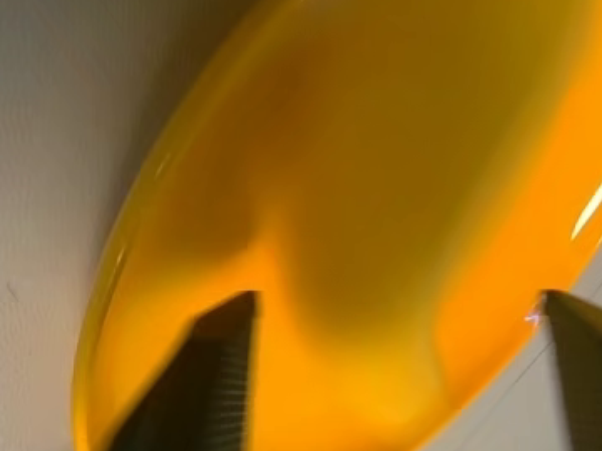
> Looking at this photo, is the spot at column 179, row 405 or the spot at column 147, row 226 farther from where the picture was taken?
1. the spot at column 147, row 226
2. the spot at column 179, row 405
1. the spot at column 147, row 226
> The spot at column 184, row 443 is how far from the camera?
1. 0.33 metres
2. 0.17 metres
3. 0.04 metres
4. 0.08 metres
4. 0.08 metres
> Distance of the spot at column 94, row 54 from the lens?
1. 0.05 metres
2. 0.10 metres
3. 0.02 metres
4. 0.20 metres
2. 0.10 metres
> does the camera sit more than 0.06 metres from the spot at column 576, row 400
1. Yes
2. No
1. Yes
